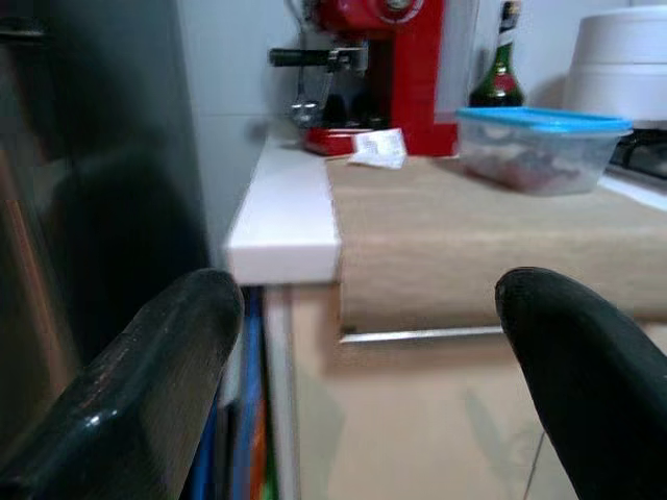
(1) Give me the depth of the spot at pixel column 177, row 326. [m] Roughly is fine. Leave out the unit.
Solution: 0.07
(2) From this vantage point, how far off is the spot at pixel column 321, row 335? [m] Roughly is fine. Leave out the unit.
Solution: 0.39
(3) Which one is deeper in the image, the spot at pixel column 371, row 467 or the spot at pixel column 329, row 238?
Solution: spot at pixel column 371, row 467
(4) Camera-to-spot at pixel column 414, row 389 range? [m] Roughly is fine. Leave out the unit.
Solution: 0.43
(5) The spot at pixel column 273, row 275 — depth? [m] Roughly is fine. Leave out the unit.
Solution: 0.34
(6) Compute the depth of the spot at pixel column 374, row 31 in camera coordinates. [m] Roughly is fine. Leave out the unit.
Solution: 0.60
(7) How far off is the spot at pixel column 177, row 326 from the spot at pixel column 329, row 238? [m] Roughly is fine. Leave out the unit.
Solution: 0.29
